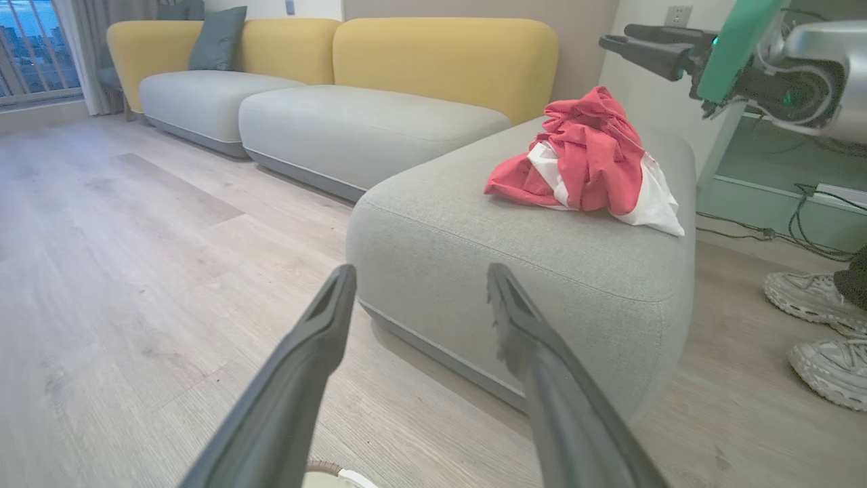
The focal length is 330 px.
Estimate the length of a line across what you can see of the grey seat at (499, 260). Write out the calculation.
Real span ≈ 59.3 cm
Opposite edges: (346, 245), (694, 280)
Apparent span = √((694 − 346)² + (280 − 245)²) = 350 px
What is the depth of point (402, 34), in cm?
155.0
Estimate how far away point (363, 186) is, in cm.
120.2
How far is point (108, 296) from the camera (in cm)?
83.6
